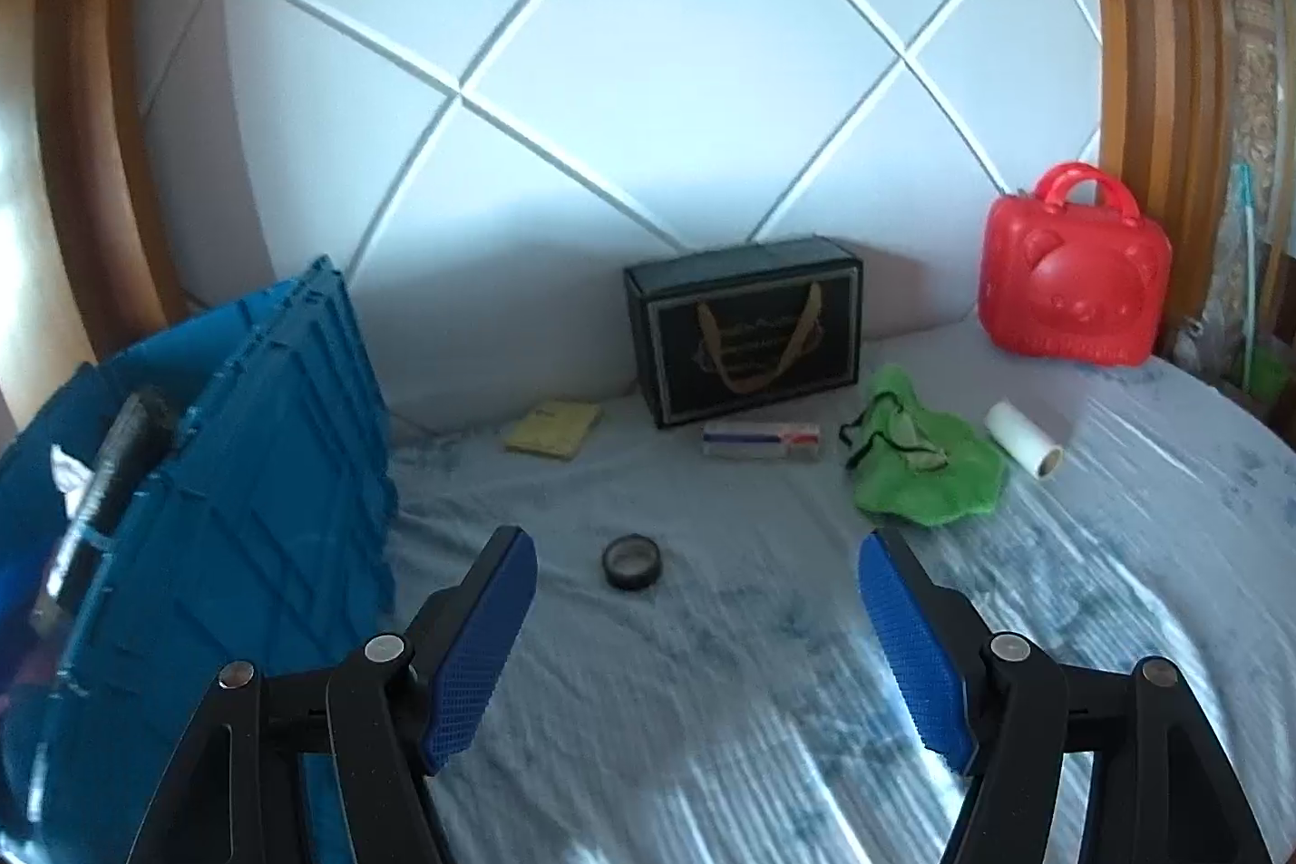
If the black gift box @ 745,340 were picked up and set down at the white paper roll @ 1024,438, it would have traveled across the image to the right.
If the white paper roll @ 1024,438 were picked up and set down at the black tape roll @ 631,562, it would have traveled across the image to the left.
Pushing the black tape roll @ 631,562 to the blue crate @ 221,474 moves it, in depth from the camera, closer
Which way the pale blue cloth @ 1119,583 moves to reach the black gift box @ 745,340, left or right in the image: left.
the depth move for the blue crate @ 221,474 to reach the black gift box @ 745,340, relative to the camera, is farther
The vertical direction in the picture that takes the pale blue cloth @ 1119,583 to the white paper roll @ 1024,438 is up.
